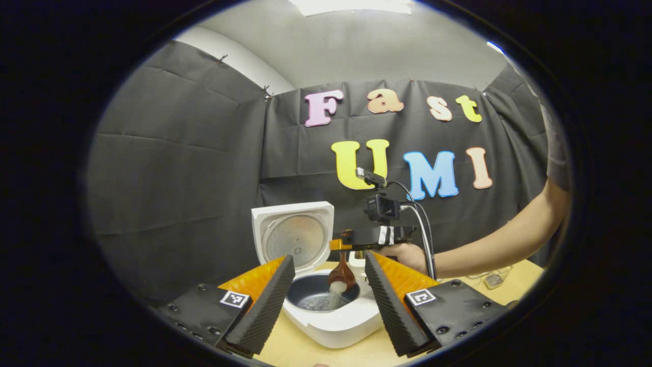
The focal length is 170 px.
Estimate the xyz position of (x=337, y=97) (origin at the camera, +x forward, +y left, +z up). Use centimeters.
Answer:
(103.1, -8.3, 73.8)

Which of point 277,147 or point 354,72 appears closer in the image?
point 277,147

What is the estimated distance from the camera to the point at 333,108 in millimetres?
1034

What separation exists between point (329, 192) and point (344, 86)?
940 mm

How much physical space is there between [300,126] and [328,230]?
2.869 feet

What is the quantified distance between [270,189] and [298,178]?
0.740 ft

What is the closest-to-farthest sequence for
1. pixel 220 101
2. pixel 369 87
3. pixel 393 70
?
1. pixel 220 101
2. pixel 369 87
3. pixel 393 70

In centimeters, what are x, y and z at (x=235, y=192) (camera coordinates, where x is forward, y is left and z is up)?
(88.2, 55.7, -4.5)

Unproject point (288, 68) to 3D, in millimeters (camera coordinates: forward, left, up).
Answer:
(2010, 648, 2264)

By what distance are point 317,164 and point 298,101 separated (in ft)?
2.055

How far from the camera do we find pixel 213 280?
59.4 cm

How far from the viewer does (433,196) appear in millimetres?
818

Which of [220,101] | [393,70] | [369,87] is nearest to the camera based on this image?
[220,101]

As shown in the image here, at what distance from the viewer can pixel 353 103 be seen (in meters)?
1.006

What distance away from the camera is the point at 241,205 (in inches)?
35.73

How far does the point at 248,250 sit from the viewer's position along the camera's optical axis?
2.907 feet

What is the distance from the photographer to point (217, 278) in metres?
0.622

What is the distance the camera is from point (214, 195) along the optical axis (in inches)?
29.15

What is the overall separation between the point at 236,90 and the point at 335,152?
2.995 feet

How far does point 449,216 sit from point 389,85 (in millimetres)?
1129

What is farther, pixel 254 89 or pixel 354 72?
pixel 354 72

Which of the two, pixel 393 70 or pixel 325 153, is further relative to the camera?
pixel 393 70

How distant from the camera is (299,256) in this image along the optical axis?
1.608ft
